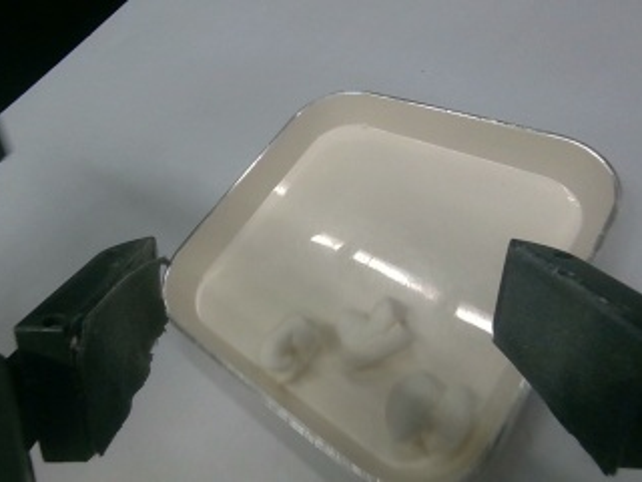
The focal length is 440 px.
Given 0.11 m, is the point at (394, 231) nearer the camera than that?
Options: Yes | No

No

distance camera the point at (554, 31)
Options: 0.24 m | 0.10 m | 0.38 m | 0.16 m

0.24 m

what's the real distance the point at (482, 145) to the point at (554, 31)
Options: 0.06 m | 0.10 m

0.10 m

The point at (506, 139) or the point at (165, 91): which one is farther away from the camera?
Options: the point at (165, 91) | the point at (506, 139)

the point at (165, 91)

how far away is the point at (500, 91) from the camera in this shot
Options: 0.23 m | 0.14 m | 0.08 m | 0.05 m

0.23 m

